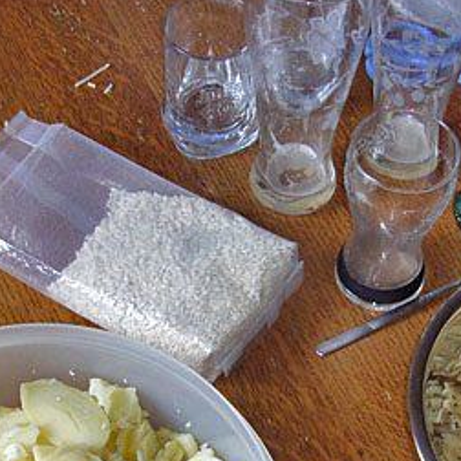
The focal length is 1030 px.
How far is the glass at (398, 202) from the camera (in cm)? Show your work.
Opposite edges: (375, 116), (359, 305)
Physical span ≈ 14.5 cm
Span in pixels = sqrt((375 - 359)^2 + (305 - 116)^2) = 190 px
Depth = focal length * physical span / span in pixels = 1030 * 14.5 / 190 = 78.6 cm
